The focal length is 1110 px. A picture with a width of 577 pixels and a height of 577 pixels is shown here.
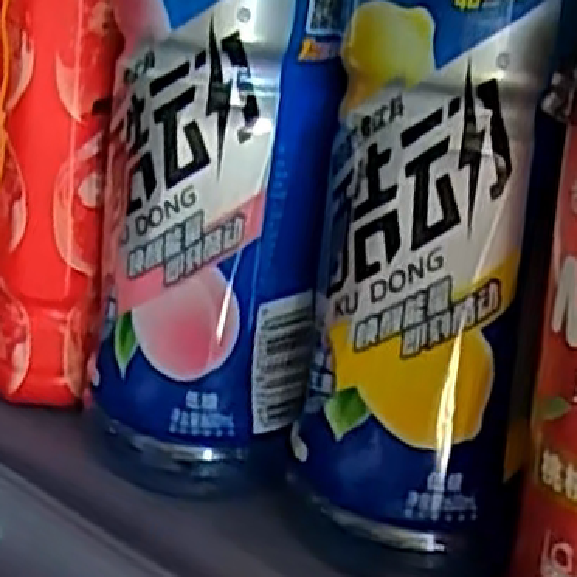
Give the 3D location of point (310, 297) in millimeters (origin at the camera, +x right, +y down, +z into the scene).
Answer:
(6, 2, 321)

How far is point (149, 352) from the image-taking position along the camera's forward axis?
31.5 centimetres

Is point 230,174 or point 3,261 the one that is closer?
point 230,174

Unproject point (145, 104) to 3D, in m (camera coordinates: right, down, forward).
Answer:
(-0.038, -0.049, 0.293)

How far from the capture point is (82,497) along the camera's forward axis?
12.46 inches

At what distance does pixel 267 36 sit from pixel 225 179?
1.52 inches

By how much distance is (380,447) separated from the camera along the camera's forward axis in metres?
0.283

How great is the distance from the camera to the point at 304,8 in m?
0.284

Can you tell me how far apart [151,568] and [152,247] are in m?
0.086

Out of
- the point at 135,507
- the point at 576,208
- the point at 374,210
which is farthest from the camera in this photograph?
the point at 135,507

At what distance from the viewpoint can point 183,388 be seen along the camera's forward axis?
1.026 ft

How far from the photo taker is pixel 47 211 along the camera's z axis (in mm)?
345

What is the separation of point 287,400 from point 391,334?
59 mm

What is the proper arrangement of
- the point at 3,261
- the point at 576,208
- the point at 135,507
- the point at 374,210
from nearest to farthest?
the point at 576,208, the point at 374,210, the point at 135,507, the point at 3,261

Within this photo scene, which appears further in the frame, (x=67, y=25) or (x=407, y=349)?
(x=67, y=25)

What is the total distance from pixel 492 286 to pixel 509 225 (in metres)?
0.024

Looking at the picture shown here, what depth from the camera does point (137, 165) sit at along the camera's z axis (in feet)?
0.992

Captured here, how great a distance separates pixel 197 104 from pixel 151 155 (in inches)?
0.80

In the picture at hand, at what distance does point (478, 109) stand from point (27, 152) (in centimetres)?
15.3

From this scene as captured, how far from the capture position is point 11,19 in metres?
0.322

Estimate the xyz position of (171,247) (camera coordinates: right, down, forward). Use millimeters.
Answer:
(-32, -11, 304)

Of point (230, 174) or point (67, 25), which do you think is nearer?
point (230, 174)

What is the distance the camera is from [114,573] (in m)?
0.301
